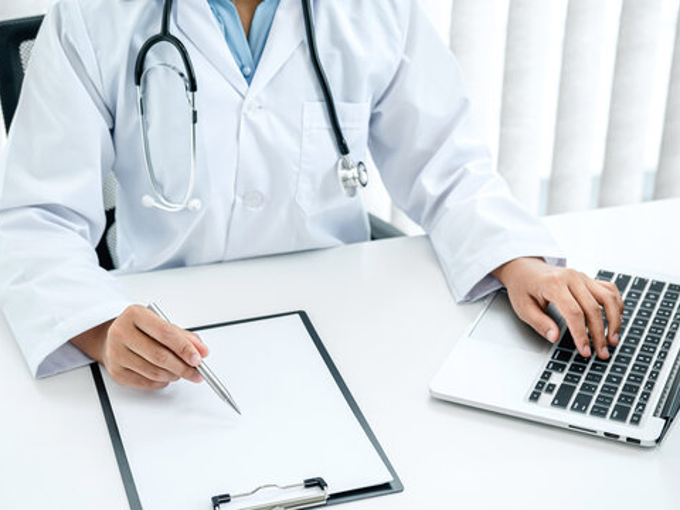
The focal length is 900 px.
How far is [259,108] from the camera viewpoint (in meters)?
1.14

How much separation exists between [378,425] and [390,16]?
0.60 metres

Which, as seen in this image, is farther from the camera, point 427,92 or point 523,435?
point 427,92

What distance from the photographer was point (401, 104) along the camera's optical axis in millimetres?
1250

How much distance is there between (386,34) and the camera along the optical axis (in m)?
1.21

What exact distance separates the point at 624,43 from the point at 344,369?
54.2 inches

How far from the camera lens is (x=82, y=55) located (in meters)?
1.08

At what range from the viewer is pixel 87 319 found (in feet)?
3.13

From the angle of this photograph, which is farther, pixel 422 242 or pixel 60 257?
pixel 422 242

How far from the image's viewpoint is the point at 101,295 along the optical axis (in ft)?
3.23

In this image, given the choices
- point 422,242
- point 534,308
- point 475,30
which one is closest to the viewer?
point 534,308

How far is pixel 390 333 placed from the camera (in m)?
1.02

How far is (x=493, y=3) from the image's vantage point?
1.89 meters

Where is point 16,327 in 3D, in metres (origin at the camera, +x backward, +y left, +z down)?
(-0.98, 0.35, 0.08)

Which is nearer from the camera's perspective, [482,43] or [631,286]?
[631,286]

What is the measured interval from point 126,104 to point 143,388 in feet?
1.28

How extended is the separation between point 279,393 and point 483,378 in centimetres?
21

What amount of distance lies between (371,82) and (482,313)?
0.37 metres

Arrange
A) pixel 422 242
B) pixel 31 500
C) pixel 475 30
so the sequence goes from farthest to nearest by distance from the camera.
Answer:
pixel 475 30, pixel 422 242, pixel 31 500

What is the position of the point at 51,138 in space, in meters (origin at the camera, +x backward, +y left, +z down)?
(-1.06, 0.33, -0.14)

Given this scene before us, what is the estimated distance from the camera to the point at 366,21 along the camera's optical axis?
1.20m

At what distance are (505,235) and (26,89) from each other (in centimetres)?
60

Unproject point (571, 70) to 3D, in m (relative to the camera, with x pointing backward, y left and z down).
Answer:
(-2.00, -0.52, -0.42)
